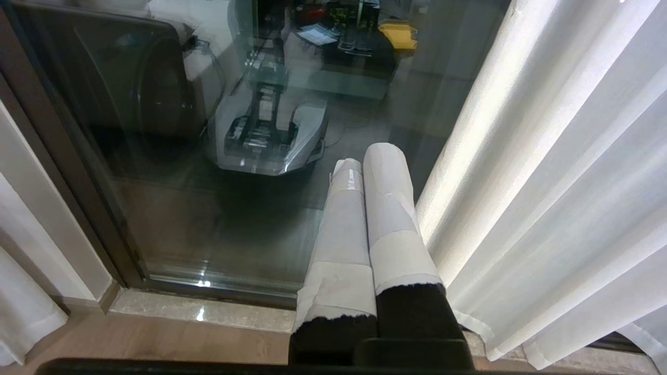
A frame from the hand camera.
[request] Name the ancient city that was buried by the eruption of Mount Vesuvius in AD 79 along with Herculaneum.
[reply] Pompeii
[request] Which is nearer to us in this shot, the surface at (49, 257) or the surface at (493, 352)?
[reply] The surface at (49, 257) is the nearer one.
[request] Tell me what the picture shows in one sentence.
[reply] Two gripper fingers wrapped in pale material point towards a glass pane that reflects a room, with sheer curtains hanging on the right.
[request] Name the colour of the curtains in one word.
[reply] White
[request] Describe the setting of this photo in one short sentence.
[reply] It is indoors, in front of a dark glass door or window with a reflection of the room.
